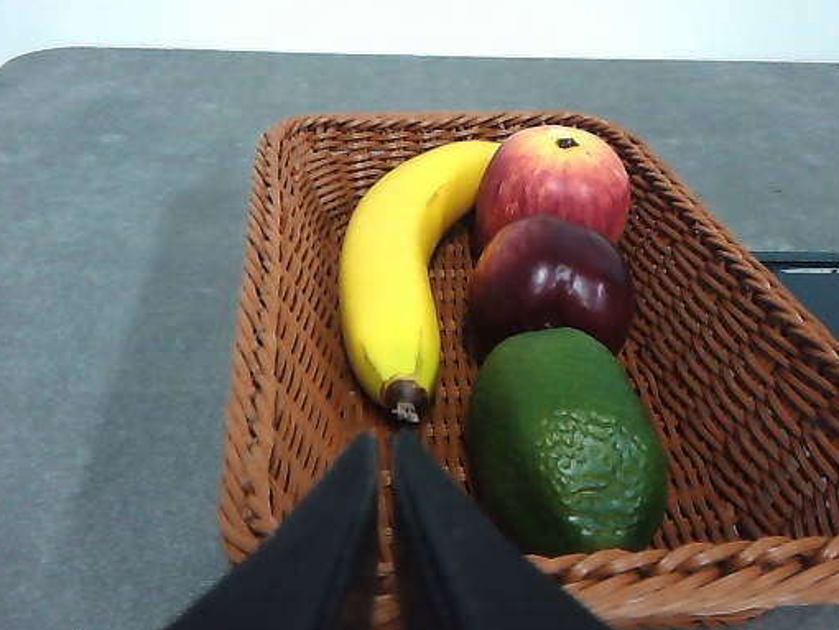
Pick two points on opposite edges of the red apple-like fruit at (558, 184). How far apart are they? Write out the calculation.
True span ≈ 6.6 cm
Edges: (479, 188), (629, 182)
Span in pixels = sqrt((629 - 479)^2 + (188 - 182)^2) = 150 px
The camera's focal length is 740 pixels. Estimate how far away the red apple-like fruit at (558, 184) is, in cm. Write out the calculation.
Distance = focal length * true span / span in pixels = 740 * 6.6 / 150 = 32.6 cm
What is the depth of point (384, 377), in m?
0.253
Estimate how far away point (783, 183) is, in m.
0.495
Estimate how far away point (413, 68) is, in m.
0.680
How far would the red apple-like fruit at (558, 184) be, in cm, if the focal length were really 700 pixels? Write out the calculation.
Distance = focal length * true span / span in pixels = 700 * 6.6 / 150 = 30.8 cm
